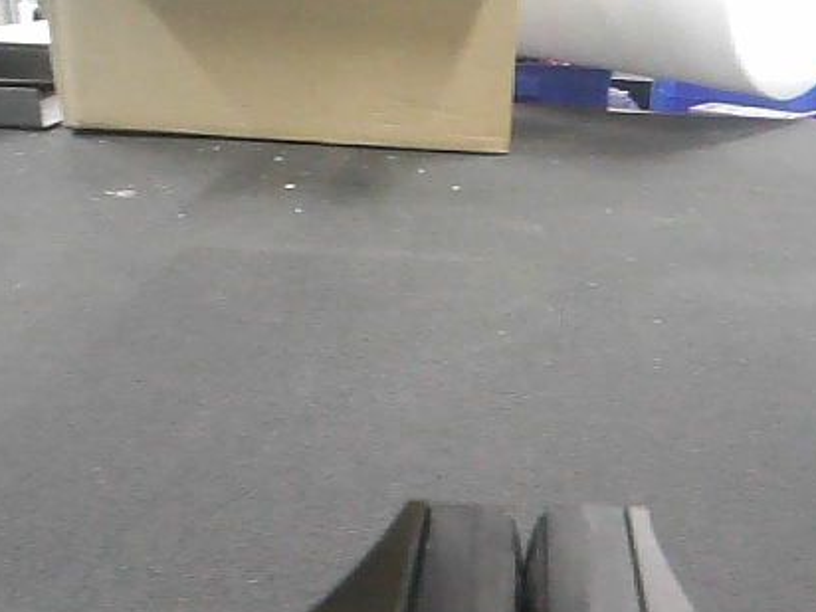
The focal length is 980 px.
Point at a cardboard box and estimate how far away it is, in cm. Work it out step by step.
Pixel: (357, 38)
Opposite edges: (54, 41), (515, 41)
Apparent size = 515 - 54 = 461 px
Physical size ~ 43.0 cm
Distance from the camera = focal length * physical size / apparent size = 980 * 43.0 / 461 = 91.4 cm
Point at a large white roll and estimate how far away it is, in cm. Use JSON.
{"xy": [749, 10], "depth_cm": 105.1}
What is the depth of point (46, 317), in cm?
53.7
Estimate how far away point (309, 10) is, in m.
0.94
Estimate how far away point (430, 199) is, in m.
0.82
